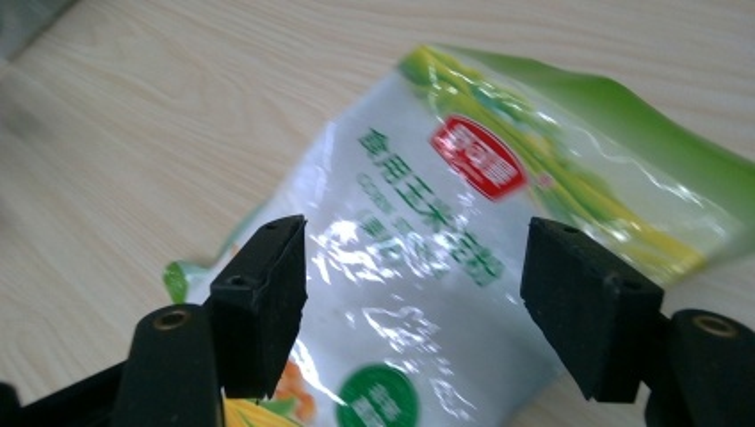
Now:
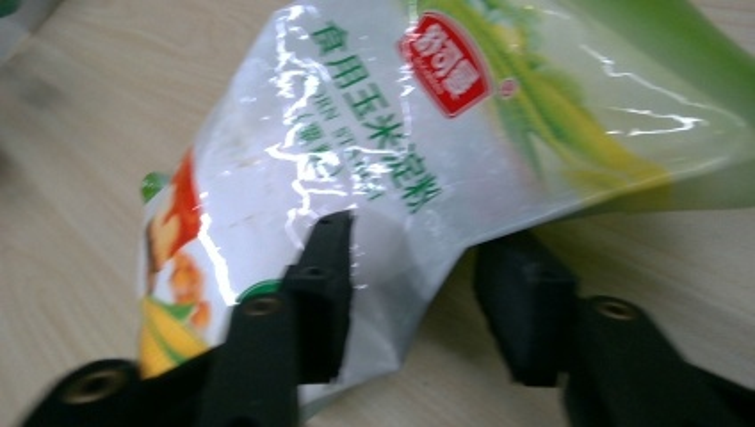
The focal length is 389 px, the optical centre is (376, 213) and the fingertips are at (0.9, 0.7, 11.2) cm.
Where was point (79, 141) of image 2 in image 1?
[62, 180]
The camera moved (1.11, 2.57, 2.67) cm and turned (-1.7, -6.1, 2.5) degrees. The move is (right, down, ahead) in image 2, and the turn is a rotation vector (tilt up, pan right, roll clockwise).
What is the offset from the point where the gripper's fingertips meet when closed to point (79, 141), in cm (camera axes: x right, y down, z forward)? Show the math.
Match in image 1: (62, 180)
Lens distortion: small
With the camera's turn undone = (62, 180) rotated by (1.7, 6.1, -2.5) degrees = (123, 183)
Disparity in x = 123 - 79 = 44 px
Pixels from centre = 123 - 376 = -253 px
Depth = (focal length * move right - pixels from centre * move ahead) / disparity = (389 * 1.11 - (-253) * 2.67) / 44 = (431.79 - (-675.51)) / 44 = 1107.3 / 44 = 25.2 cm
Right of the camera ≈ -19.5 cm
Down from the camera ≈ -4.7 cm
From the fingertips = (right, down, depth) - fingertips = (-19.5, -4.7, 25.2) - (0.9, 0.7, 11.2) = (-20.4, -5.4, 14.0) cm
Between the fingers? no
